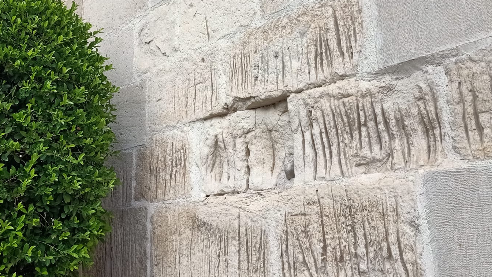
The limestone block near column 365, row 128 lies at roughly 94 in from the camera.
